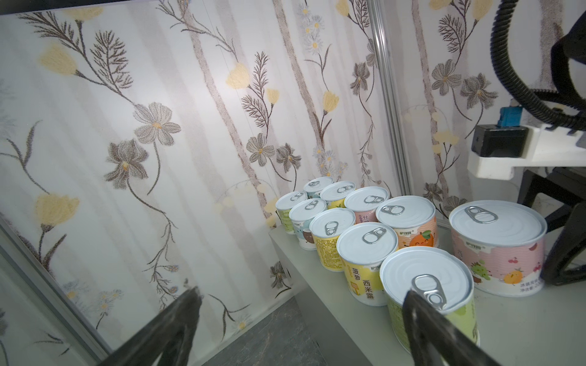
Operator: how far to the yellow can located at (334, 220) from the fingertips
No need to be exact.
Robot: 24cm
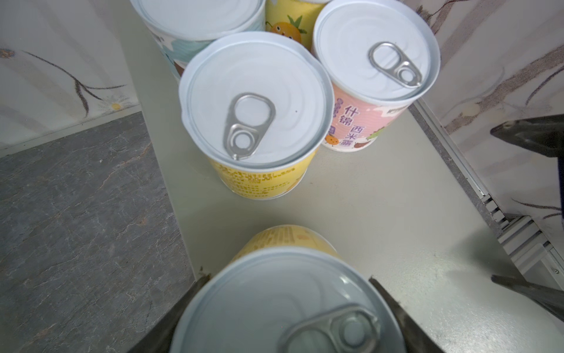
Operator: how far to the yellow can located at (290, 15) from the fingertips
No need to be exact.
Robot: 15cm
